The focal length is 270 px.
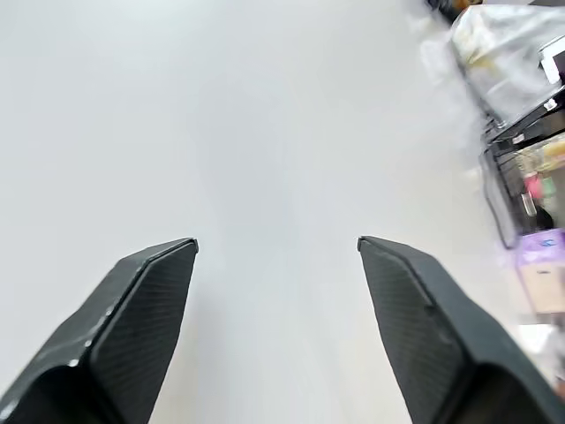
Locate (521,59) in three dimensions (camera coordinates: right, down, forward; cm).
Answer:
(48.2, -33.8, 52.7)

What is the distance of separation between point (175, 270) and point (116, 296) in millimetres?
24

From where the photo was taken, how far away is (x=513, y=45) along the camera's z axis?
1.688 feet

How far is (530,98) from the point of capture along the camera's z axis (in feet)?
1.766

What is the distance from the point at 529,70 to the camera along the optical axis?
0.531 m

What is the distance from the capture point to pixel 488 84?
1.881 feet

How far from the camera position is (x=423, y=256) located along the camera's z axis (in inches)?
2.77

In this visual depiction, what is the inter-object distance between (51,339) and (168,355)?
1.13 inches

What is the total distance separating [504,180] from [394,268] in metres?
0.647

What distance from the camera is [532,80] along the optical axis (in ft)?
1.739

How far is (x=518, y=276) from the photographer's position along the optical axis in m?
0.446

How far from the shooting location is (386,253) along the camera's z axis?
0.079m

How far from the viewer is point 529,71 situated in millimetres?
531

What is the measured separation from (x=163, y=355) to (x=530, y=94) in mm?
774

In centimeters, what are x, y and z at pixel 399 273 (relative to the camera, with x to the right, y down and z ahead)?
(3.1, 1.2, 7.0)

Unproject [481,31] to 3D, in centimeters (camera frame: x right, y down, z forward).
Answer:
(41.5, -40.7, 54.7)
